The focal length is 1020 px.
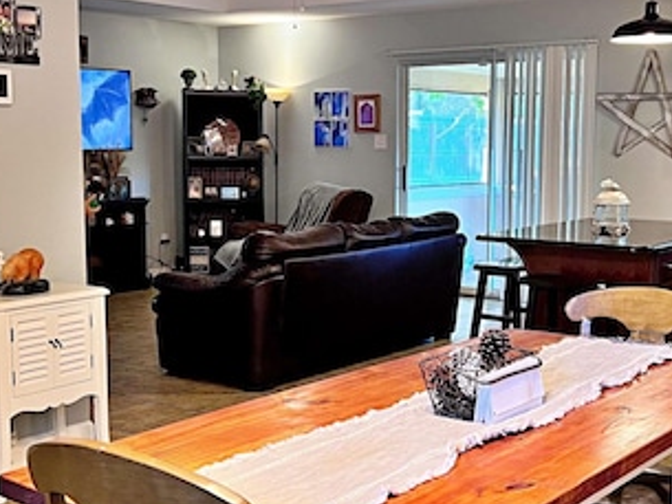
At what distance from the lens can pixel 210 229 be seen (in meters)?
9.17

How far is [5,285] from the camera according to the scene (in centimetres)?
392

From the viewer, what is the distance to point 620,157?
7.67m

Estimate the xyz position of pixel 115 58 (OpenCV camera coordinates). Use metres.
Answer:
(-1.90, -1.68, 8.84)

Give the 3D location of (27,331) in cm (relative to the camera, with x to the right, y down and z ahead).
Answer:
(-115, 29, 382)

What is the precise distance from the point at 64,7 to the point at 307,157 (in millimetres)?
5281

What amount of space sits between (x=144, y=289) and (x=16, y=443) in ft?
15.3

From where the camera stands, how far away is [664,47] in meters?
7.36

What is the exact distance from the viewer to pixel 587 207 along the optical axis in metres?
7.87

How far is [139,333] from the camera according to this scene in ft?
22.5

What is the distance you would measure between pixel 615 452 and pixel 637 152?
6.02m

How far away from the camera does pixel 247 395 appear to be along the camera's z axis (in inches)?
206

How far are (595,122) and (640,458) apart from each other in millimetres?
6149

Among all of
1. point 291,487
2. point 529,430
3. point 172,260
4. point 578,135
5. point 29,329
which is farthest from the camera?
point 172,260

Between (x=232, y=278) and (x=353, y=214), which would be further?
(x=353, y=214)

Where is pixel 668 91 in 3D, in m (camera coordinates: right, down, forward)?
(2.43, -1.17, 7.39)

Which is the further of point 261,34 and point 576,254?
point 261,34

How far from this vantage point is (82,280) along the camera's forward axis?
14.4 feet

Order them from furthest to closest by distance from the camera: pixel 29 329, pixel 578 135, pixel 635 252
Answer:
pixel 578 135 → pixel 635 252 → pixel 29 329

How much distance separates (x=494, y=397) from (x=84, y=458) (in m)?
0.94

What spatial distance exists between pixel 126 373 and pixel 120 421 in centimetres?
98

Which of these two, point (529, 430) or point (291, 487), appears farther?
point (529, 430)

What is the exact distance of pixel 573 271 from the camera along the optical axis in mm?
4905
